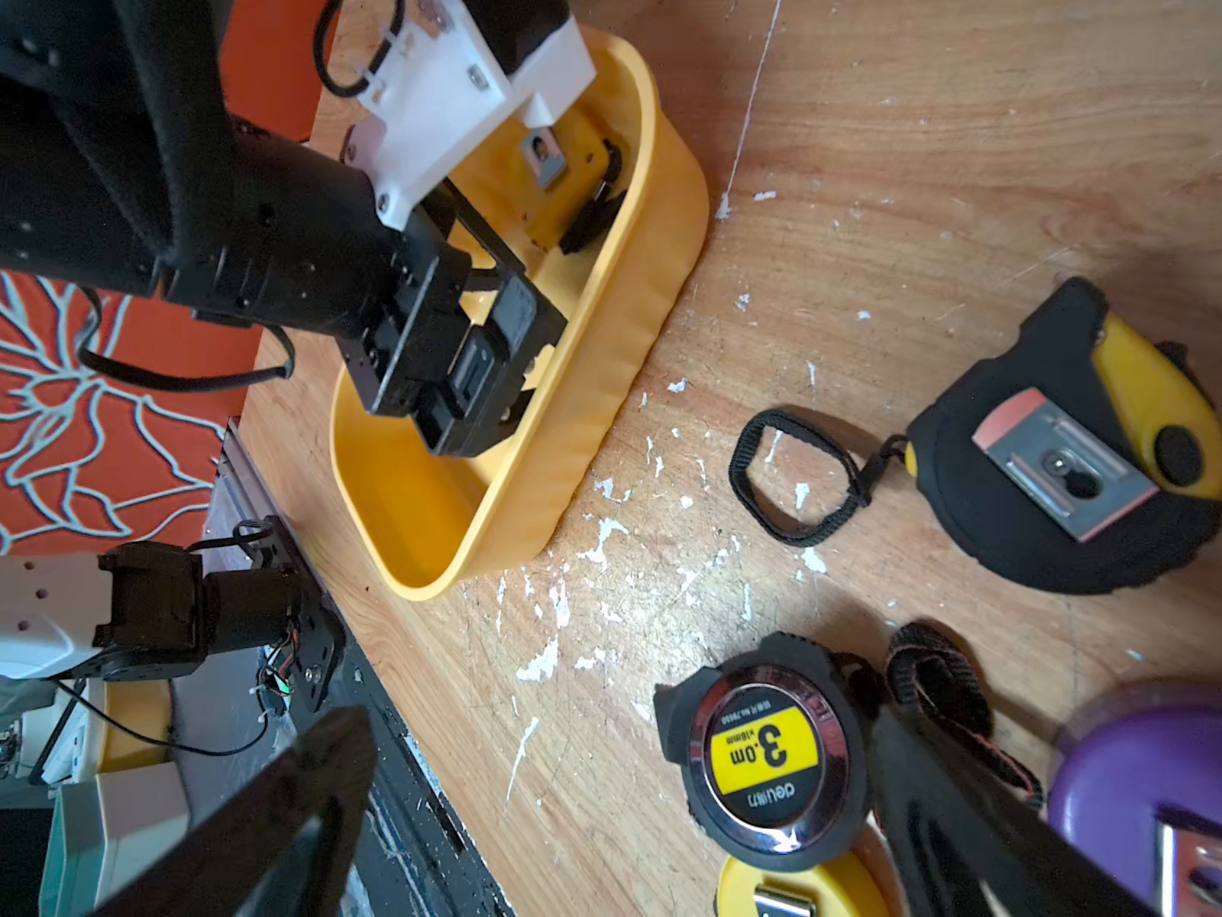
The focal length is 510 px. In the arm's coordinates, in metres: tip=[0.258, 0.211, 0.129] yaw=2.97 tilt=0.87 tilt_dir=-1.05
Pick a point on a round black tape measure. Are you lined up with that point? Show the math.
Round black tape measure: pixel (767, 754)
Going straight down, the gripper lands at: (801, 654)
Error right in the image ≈ -0.008 m
Error up in the image ≈ -0.027 m
Image right, in the arm's axes = (cos(yaw), sin(yaw)) = (cos(2.97), sin(2.97)) = (-0.985, 0.171)
Image up, in the arm's axes = (-sin(yaw), cos(yaw)) = (-0.171, -0.985)
Move = error right × image right + error up × image up = -0.008 × (-0.985, 0.171) + (-0.027) × (-0.171, -0.985) = (0.012, 0.025) m
New position = tip + move = (0.258, 0.211) + (0.012, 0.025) = (0.270, 0.236) m
Distance to move = √(0.012² + 0.025²) = 0.028 m
Lined up (within 0.02 m)? 0.028 ≥ 0.02, so no
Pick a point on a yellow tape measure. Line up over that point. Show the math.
Yellow tape measure: pixel (548, 171)
Going straight down, the gripper lands at: (801, 654)
Error right in the image ≈ -0.091 m
Error up in the image ≈ 0.182 m
Image right, in the arm's axes = (cos(yaw), sin(yaw)) = (cos(2.97), sin(2.97)) = (-0.985, 0.171)
Image up, in the arm's axes = (-sin(yaw), cos(yaw)) = (-0.171, -0.985)
Move = error right × image right + error up × image up = -0.091 × (-0.985, 0.171) + 0.182 × (-0.171, -0.985) = (0.059, -0.195) m
New position = tip + move = (0.258, 0.211) + (0.059, -0.195) = (0.317, 0.016) m
Distance to move = √(0.059² + (-0.195)²) = 0.204 m
Lined up before the move (within 0.02 m)? 0.204 ≥ 0.02, so no
